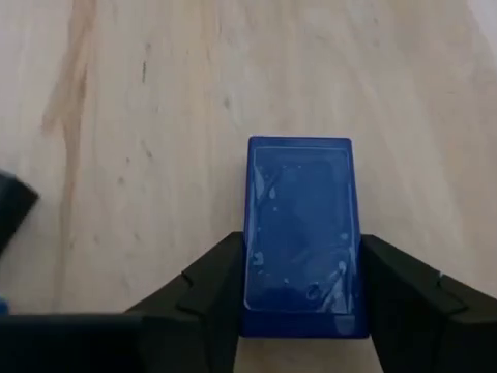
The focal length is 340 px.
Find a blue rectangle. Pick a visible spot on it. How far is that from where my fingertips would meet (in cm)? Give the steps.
Where the fingertips would meet: at (298, 245), depth ≈ 10.9 cm
Blue rectangle: at (301, 286), depth ≈ 8.8 cm
Ahead = object depth - fingertip depth = 8.8 - 10.9 = -2.1 cm
Right of the fingertips ≈ -0.1 cm
Down from the fingertips ≈ 0.7 cm
Total distance = √(ahead² + right² + down²) = √((-2.1)² + (-0.1)² + 0.7²) = 2.2 cm
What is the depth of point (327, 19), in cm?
16.0
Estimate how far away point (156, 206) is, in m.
0.114
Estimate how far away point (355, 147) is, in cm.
13.3
